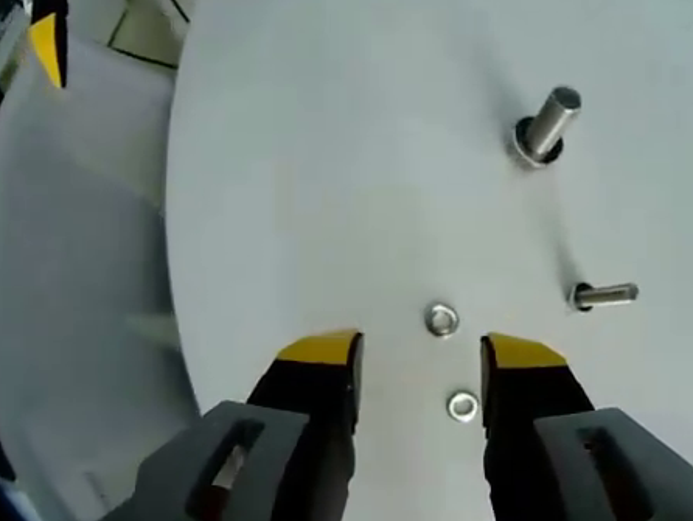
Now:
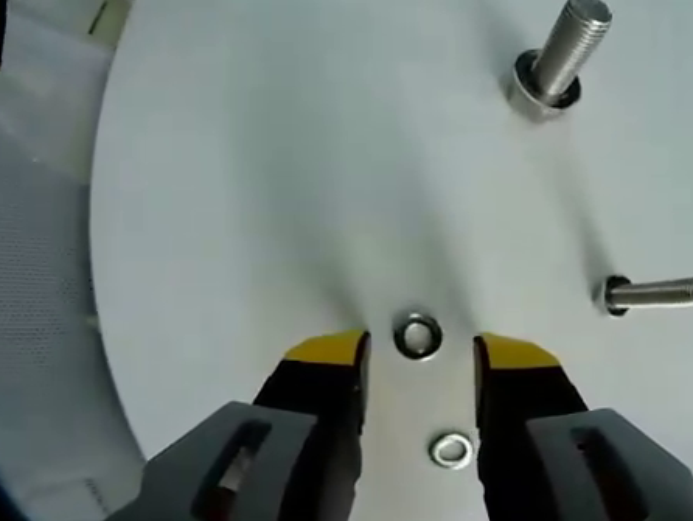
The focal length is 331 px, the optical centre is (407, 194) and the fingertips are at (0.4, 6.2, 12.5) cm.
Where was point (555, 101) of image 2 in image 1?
[542, 158]
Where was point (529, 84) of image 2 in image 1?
[523, 144]
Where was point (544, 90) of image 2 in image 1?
[534, 151]
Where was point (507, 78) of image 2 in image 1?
[507, 137]
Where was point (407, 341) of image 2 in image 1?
[434, 323]
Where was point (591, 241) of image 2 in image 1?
[564, 259]
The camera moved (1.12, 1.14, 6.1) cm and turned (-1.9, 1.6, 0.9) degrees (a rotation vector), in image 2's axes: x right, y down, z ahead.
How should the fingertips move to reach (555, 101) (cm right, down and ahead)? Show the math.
Match in image 1: (542, 158)
Lens distortion: too large to triangulate
Depth by eye ≈ 13.9 cm
Right of the camera ≈ 6.9 cm
Down from the camera ≈ -4.3 cm
Offset = (right, down, depth) − fingertips = (6.9, -4.3, 13.9) − (0.4, 6.2, 12.5) = (6.5, -10.5, 1.4) cm
Between the fingers? no
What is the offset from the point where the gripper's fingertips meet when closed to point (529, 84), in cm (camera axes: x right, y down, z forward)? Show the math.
Match in image 1: (523, 144)
Lens distortion: too large to triangulate
Depth by eye ≈ 14.0 cm
Right of the camera ≈ 5.6 cm
Down from the camera ≈ -5.1 cm
Offset = (right, down, depth) − fingertips = (5.6, -5.1, 14.0) − (0.4, 6.2, 12.5) = (5.2, -11.3, 1.5) cm
Between the fingers? no
